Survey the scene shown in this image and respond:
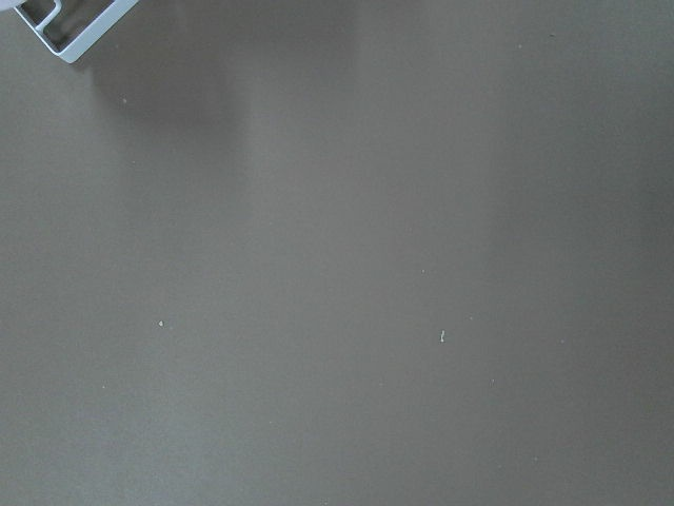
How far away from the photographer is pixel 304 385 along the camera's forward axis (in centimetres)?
32.2

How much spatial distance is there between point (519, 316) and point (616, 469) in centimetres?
11.4

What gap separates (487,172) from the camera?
1.032ft

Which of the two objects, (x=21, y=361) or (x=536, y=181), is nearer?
(x=536, y=181)

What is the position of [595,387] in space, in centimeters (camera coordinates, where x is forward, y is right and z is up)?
(31.0, 16.3, -8.3)

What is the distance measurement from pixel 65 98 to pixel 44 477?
25.9cm

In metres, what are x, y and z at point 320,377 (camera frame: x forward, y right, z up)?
(0.321, -0.011, -0.080)

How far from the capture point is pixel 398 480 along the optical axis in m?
0.32

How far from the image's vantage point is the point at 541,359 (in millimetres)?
312

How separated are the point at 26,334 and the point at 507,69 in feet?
1.20

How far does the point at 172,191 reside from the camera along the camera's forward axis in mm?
328

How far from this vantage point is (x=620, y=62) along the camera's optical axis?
309 millimetres

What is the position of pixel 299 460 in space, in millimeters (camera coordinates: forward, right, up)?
(322, -25, -134)

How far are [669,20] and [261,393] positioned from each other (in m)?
0.35

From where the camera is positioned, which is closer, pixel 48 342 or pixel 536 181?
pixel 536 181

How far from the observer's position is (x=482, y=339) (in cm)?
31.4

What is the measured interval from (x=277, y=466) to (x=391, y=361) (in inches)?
4.03

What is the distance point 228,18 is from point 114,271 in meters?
0.18

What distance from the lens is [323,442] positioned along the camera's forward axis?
32.1 centimetres

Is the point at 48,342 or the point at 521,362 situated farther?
the point at 48,342

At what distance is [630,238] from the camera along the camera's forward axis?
12.15 inches
